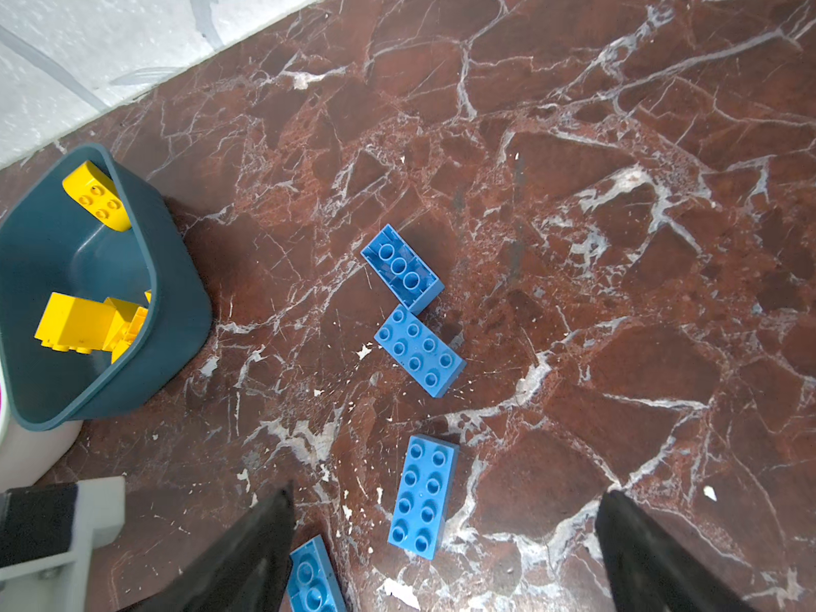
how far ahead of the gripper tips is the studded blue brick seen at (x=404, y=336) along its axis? 6.1 in
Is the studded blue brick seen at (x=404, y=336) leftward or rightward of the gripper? Left
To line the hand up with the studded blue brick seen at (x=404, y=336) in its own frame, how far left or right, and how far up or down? Left by 0.9 in, then down by 1.7 in
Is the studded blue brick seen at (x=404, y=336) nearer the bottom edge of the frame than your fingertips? No
